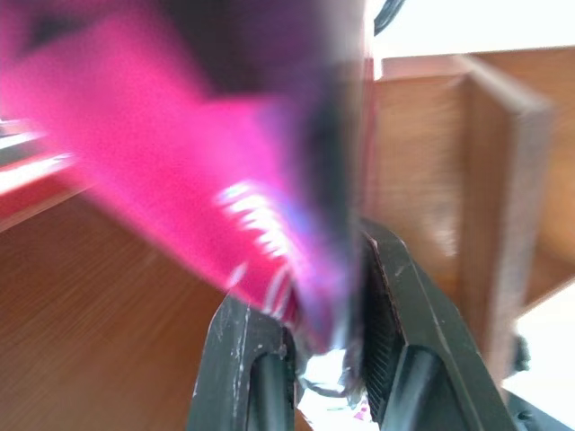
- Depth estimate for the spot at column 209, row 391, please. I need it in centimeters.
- 5.6cm
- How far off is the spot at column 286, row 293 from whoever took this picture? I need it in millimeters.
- 64mm
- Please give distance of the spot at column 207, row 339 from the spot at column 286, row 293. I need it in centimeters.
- 1.7cm
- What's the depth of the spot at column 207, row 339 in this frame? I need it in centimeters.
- 6.4cm
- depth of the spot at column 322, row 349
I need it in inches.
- 2.7in
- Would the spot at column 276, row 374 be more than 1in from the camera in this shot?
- yes
